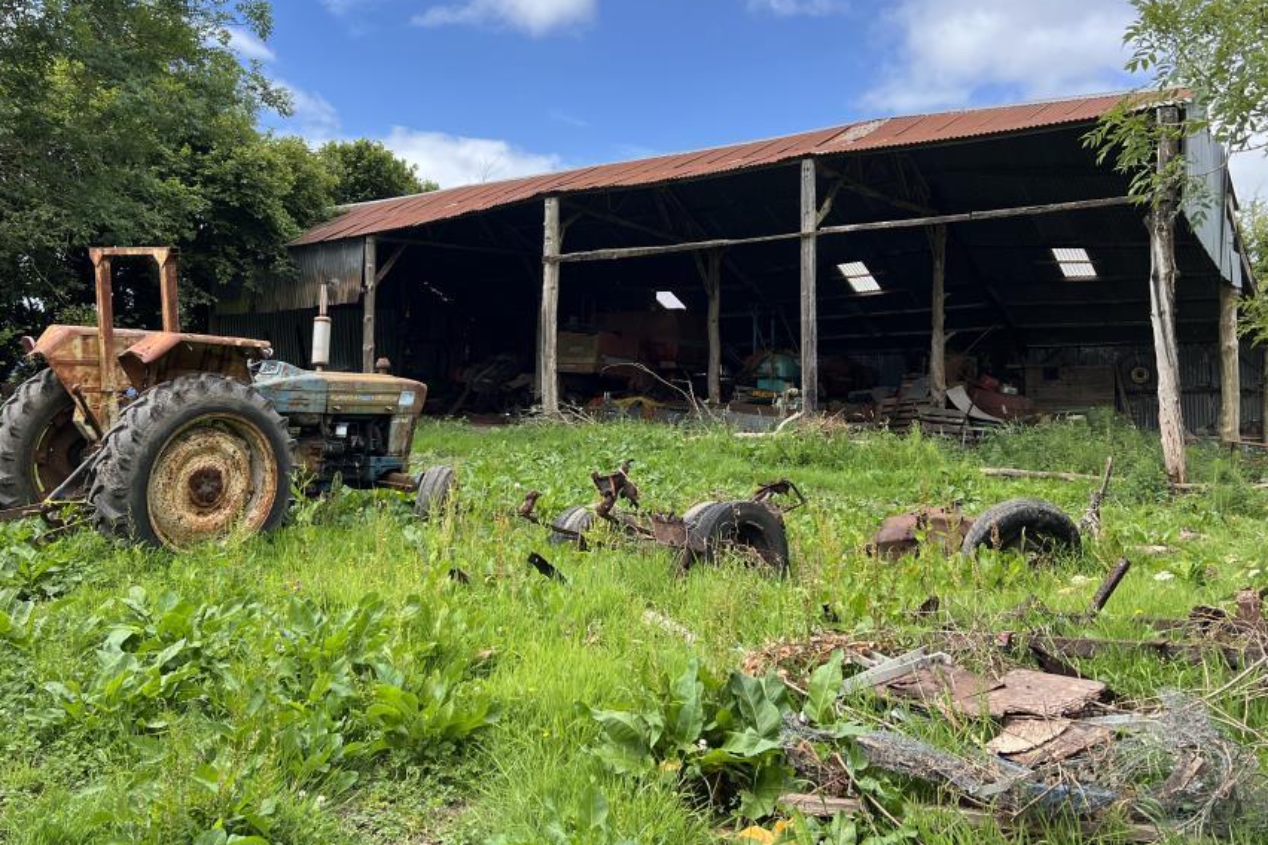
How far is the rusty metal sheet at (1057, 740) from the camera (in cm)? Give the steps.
Endpoints: (992, 739), (1107, 743)
Actual size ≈ 32.8 cm
Apparent size = √((1107 - 992)² + (743 - 739)²) = 115 px
Focal length ≈ 960 px
Depth = focal length × actual size / apparent size = 960 × 32.8 / 115 = 273.8 cm
